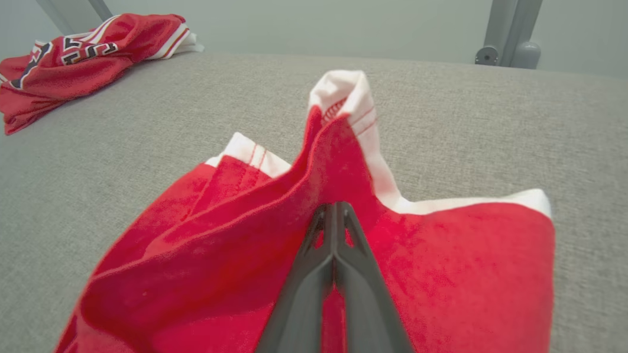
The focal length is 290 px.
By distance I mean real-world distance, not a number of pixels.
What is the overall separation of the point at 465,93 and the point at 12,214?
15.48 inches

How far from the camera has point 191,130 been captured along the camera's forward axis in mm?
261

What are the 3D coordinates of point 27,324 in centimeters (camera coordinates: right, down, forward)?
(-17.7, 9.1, 17.3)

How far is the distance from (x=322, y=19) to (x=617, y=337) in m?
0.63

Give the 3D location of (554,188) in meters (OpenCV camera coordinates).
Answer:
(0.132, 0.007, 0.154)

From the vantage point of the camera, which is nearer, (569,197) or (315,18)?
(569,197)

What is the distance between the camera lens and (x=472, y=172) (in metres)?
0.17

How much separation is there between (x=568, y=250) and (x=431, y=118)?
0.12 metres

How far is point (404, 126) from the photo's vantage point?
0.21 metres

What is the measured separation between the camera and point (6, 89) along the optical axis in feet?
1.24

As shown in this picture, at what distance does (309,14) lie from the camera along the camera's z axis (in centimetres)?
59.7

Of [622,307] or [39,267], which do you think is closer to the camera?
[622,307]

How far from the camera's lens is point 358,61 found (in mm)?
309

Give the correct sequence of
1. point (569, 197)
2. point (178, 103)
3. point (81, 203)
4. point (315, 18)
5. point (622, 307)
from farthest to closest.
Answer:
point (315, 18) > point (178, 103) > point (81, 203) > point (569, 197) > point (622, 307)

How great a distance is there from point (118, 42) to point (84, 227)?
281 mm

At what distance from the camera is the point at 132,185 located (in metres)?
0.23

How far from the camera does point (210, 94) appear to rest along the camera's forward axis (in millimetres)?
303
